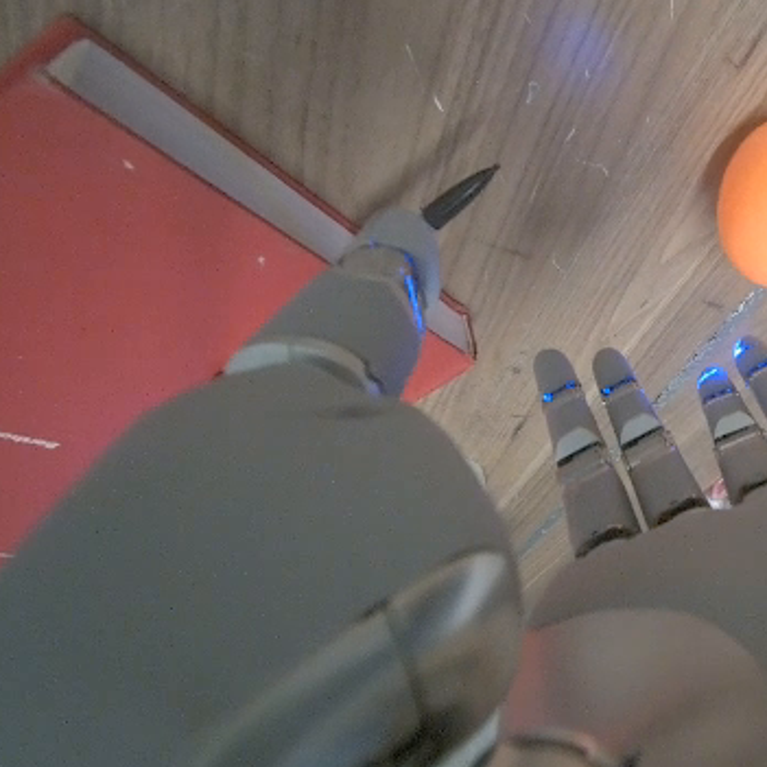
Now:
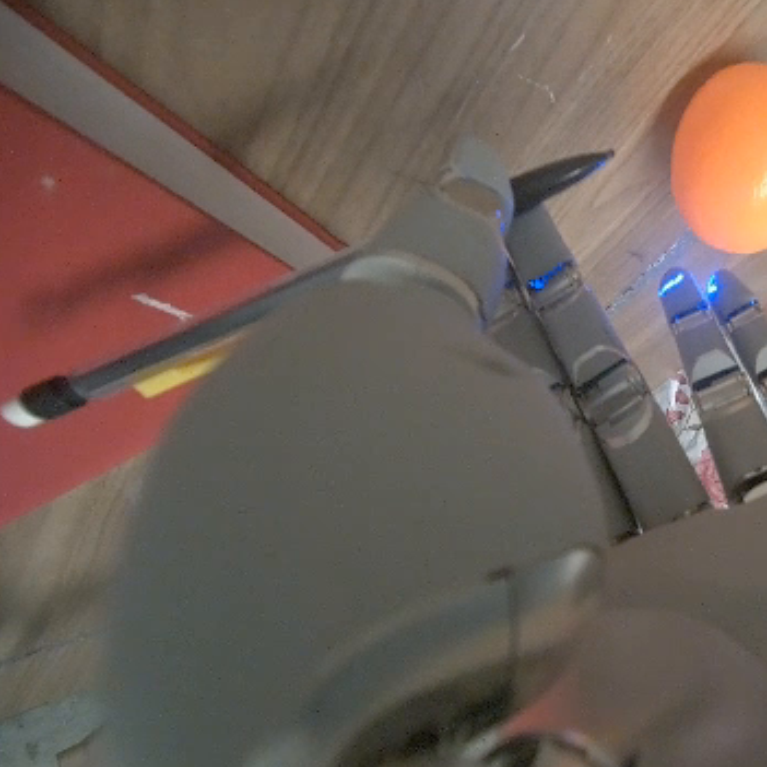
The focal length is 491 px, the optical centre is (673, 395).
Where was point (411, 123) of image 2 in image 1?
[497, 206]
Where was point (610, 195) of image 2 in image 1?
[676, 251]
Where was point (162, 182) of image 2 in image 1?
[321, 259]
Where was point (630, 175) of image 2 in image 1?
[691, 231]
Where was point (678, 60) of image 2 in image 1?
[716, 126]
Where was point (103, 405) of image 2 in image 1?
hidden
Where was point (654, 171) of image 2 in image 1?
[715, 226]
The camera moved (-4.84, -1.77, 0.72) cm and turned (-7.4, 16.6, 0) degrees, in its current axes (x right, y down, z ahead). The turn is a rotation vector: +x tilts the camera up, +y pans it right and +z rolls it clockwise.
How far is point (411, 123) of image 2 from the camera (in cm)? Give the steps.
Match in image 1: (497, 206)
Lens distortion: small, but non-square pixels can throw off triangulation
Depth: about 17.7 cm
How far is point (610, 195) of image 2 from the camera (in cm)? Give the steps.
Match in image 1: (676, 251)
Lens distortion: small, but non-square pixels can throw off triangulation
Depth: about 26.8 cm
